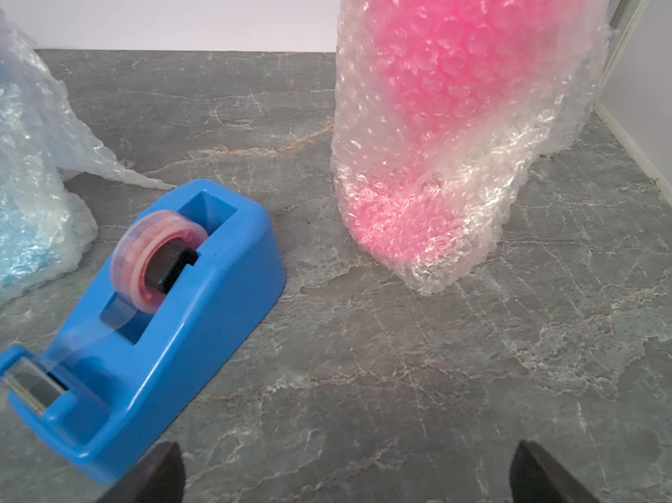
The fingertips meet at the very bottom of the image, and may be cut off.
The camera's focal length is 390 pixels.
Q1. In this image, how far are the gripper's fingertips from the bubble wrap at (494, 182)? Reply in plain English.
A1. From the end effector fingertips to the bubble wrap at (494, 182) it is 13.0cm.

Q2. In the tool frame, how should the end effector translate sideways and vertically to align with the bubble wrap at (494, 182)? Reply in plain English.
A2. The sideways and vertical offset from the gripper's axis to the bubble wrap at (494, 182) is 6.6cm right and 3.5cm up.

